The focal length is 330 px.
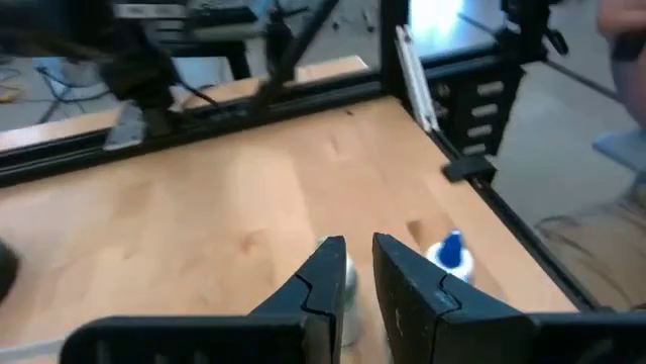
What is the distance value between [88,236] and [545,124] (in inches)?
78.19

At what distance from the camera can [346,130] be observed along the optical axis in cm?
47.4

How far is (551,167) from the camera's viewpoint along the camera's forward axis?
145.9 centimetres

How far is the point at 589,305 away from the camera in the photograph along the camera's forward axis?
258mm

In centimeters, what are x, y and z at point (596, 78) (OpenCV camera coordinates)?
(163.9, -64.9, 196.0)

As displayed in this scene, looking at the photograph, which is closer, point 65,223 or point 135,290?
point 135,290

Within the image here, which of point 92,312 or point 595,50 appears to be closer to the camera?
point 92,312

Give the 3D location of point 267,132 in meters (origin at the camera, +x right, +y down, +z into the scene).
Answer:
(-0.087, -0.079, 0.493)

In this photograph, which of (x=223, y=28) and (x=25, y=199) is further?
(x=223, y=28)

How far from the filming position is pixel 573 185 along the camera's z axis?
1.363 m

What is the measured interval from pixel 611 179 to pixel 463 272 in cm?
163.4

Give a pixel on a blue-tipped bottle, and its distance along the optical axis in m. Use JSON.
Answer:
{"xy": [449, 254], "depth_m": 0.187}

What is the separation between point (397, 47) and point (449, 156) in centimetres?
17.9

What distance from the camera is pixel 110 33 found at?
0.808 feet

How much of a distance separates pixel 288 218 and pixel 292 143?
14.4 centimetres

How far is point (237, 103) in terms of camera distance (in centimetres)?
52.4

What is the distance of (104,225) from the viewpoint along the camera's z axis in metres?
0.389

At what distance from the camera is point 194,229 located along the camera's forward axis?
368 millimetres
